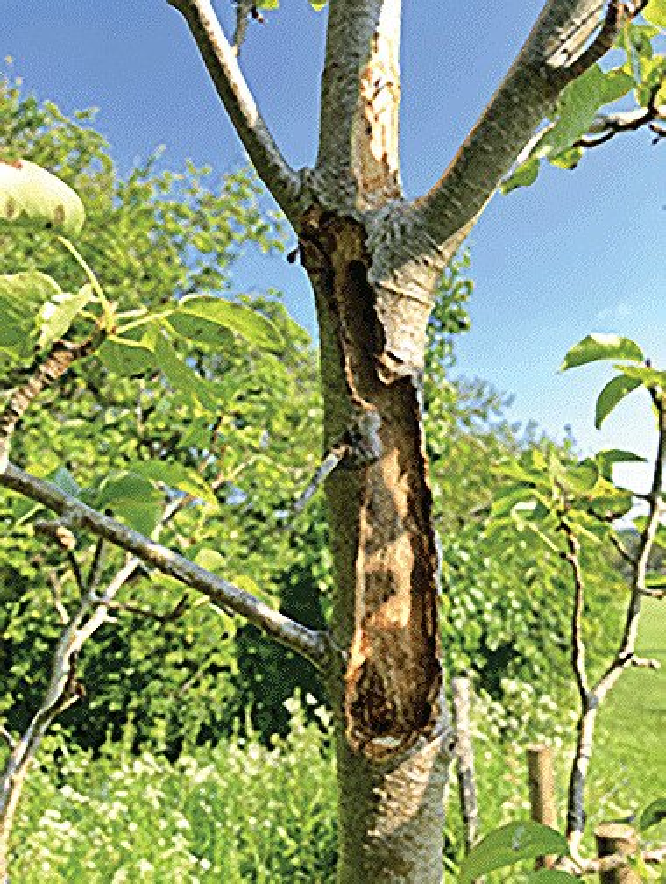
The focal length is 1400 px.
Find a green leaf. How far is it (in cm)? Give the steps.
Location: (232, 320)
Edge pixels: (181, 300), (281, 337)
Span in pixels = sqrt((281 - 181)^2 + (337 - 300)^2) = 107 px
True span ≈ 7.0 cm
Depth = focal length * true span / span in pixels = 1400 * 7.0 / 107 = 91.6 cm
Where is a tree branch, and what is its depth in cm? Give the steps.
Location: (577, 613)
Edge pixels: (563, 520), (582, 707)
Span in pixels = sqrt((582 - 563)^2 + (707 - 520)^2) = 188 px
True span ≈ 16.1 cm
Depth = focal length * true span / span in pixels = 1400 * 16.1 / 188 = 119.9 cm
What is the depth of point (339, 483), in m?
0.845
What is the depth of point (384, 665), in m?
0.829
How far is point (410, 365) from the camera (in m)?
0.847
